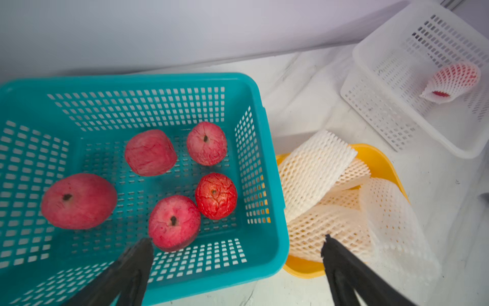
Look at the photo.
1. How far sideways must you move the gripper to be aligned with the yellow tray seen at [375, 156]?
[A] left: 25 centimetres [B] right: 25 centimetres
B
2. Quick one: lateral offset from the jaws to the teal basket seen at [132, 78]?
[A] right: 16 centimetres [B] left: 16 centimetres
B
3. how far ahead along the gripper direction is the teal basket seen at [132, 78]
[A] 44 centimetres [B] 20 centimetres
B
4. What vertical jog, in the gripper frame, puts the fingertips in line with the teal basket seen at [132, 78]?
[A] up: 6 centimetres [B] down: 6 centimetres
A
5. What's the remaining forward stroke to the yellow tray seen at [375, 156]?
[A] 44 centimetres [B] 10 centimetres [C] 21 centimetres [D] 5 centimetres
C
